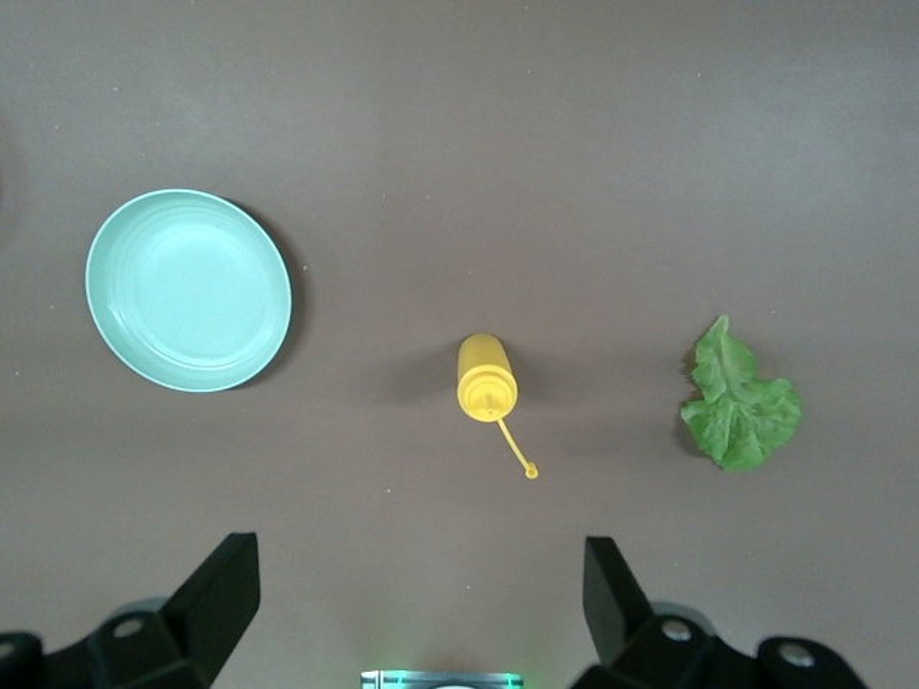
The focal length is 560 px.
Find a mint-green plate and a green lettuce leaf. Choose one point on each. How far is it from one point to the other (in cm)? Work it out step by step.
Mint-green plate: at (187, 276), depth ≈ 55.1 cm
Green lettuce leaf: at (744, 415), depth ≈ 57.8 cm
Offset in the image plane ≈ 58.7 cm
Depth offset = 57.8 − 55.1 = 2.7 cm
Distance = √(offset in the image plane² + depth offset²) = √(58.7² + 2.7²) = 58.8 cm
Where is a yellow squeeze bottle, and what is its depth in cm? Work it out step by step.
Location: (486, 391)
Edges: (468, 415), (514, 404)
Apparent span = √((514 − 468)² + (415 − 404)²) = 47 px
Physical span ≈ 3.7 cm
Depth = focal length × physical span ÷ apparent span = 560 × 3.7 ÷ 47 = 44.1 cm
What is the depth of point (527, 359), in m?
0.578
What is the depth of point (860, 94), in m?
0.519
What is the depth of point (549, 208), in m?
0.543
